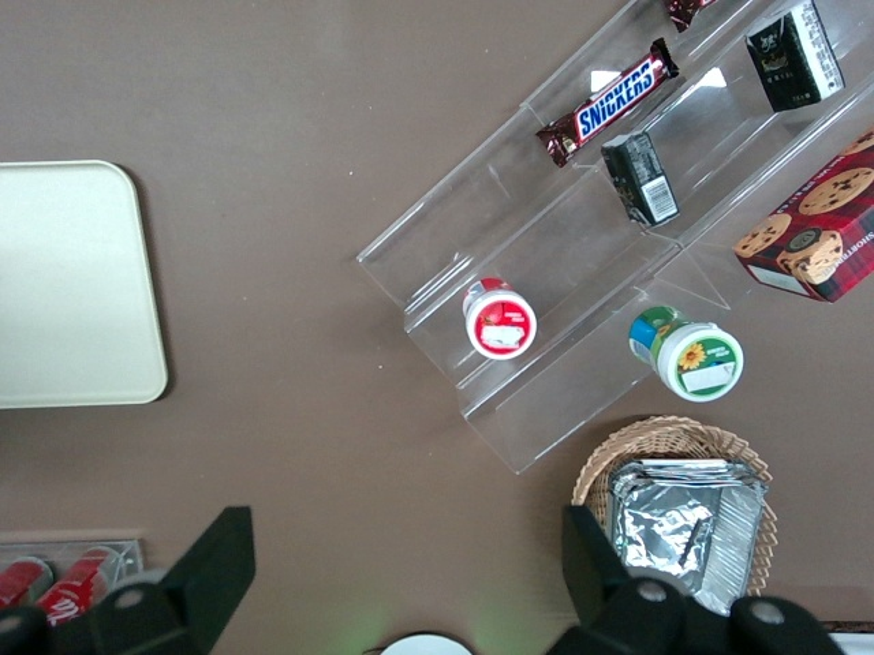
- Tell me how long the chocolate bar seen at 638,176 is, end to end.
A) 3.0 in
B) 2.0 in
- A
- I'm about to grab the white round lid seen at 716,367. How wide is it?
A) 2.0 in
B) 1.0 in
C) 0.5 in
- A
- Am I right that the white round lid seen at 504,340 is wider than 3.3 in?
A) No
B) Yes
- A
